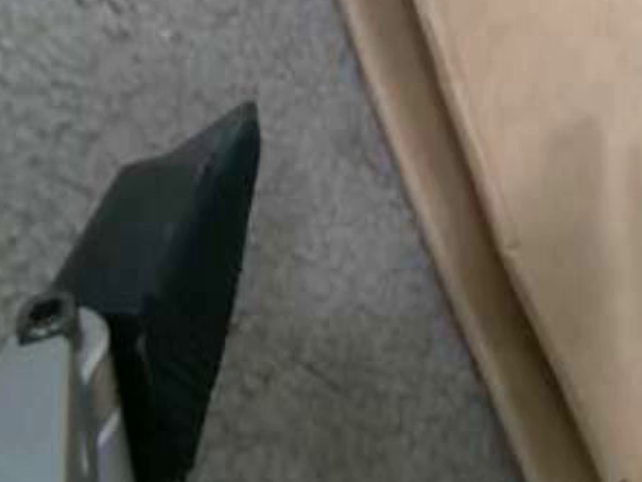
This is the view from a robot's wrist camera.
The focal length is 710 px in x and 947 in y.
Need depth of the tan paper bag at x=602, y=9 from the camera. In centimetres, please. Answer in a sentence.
Seen from the camera, the tan paper bag at x=602, y=9 lies at a depth of 16.3 centimetres.
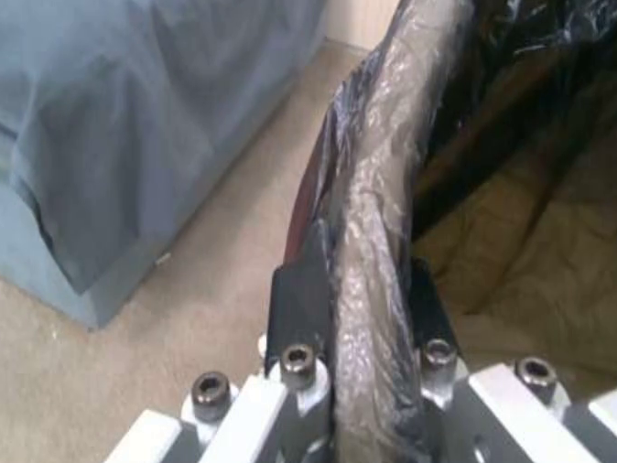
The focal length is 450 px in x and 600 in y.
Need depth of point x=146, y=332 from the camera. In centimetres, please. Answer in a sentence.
Seen from the camera, point x=146, y=332 lies at a depth of 54.7 centimetres.
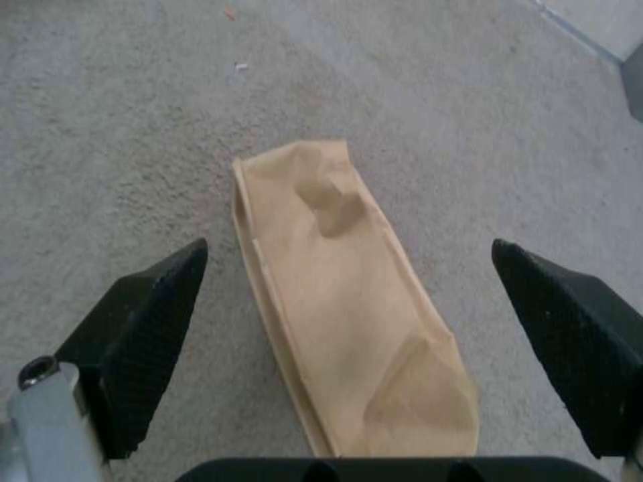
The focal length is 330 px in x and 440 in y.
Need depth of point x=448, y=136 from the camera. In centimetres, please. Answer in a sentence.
Seen from the camera, point x=448, y=136 lies at a depth of 31.3 centimetres.
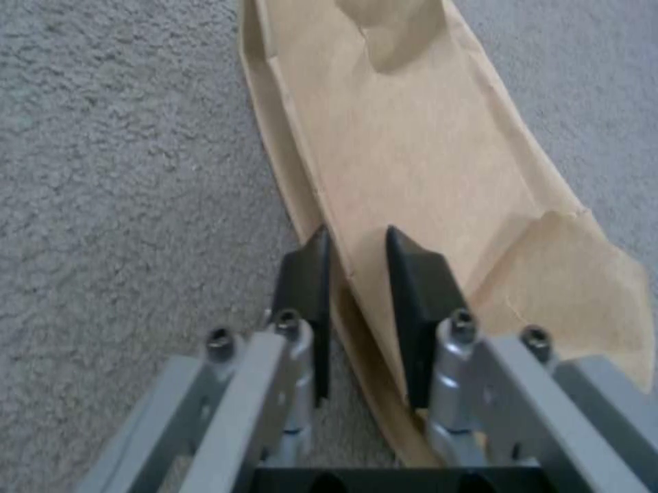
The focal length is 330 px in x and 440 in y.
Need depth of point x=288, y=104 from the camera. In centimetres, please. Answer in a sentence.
Seen from the camera, point x=288, y=104 lies at a depth of 15.0 centimetres.
